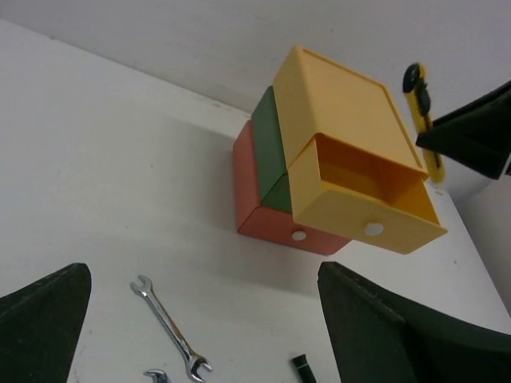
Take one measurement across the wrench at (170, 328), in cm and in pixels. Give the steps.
True size ≈ 12.1 cm
Edges: (139, 285), (198, 368)
Size in pixels = √((198 - 139)² + (368 - 285)²) = 102 px
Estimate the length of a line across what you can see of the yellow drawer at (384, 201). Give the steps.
True size ≈ 18.7 cm
Edges: (289, 174), (437, 216)
Size in pixels = √((437 - 289)² + (216 - 174)²) = 154 px
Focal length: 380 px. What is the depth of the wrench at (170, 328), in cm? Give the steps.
Distance = focal length × true size / size in pixels = 380 × 12.1 / 102 = 45.1 cm
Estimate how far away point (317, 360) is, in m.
0.521
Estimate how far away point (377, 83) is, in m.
0.609
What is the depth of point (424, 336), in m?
0.075
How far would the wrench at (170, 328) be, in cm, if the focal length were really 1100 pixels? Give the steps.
Distance = focal length × true size / size in pixels = 1100 × 12.1 / 102 = 130.5 cm
